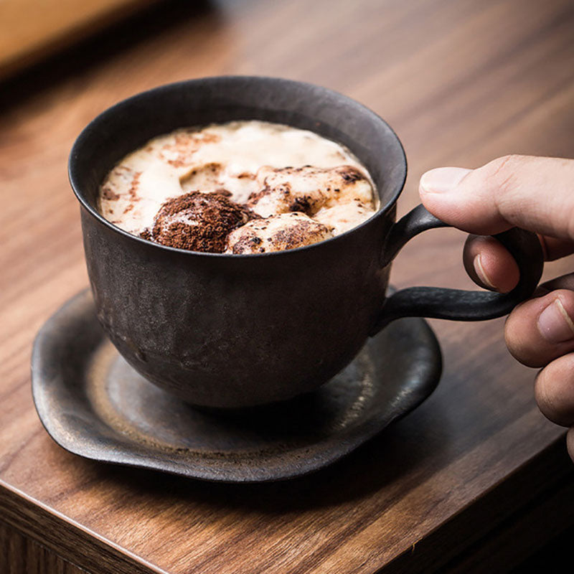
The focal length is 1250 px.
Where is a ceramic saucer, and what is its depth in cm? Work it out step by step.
Location: (215, 437)
Edge pixels: (34, 402), (416, 405)
Apparent size = sqrt((416 - 34)^2 + (405 - 402)^2) = 382 px
True size: about 10.4 cm
Depth = focal length * true size / apparent size = 1250 * 10.4 / 382 = 34.0 cm
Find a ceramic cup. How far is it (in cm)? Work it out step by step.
Location: (262, 292)
Edge pixels: (83, 234), (532, 292)
Apparent size = sqrt((532 - 83)^2 + (292 - 234)^2) = 453 px
True size: about 11.4 cm
Depth = focal length * true size / apparent size = 1250 * 11.4 / 453 = 31.5 cm
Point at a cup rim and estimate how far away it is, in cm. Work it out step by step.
Location: (225, 255)
Edge pixels: (70, 161), (406, 175)
Apparent size = sqrt((406 - 70)^2 + (175 - 161)^2) = 336 px
True size: about 8.4 cm
Depth = focal length * true size / apparent size = 1250 * 8.4 / 336 = 31.2 cm
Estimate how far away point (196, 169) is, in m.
0.342
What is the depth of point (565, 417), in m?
0.326
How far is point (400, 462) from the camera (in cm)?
33.3
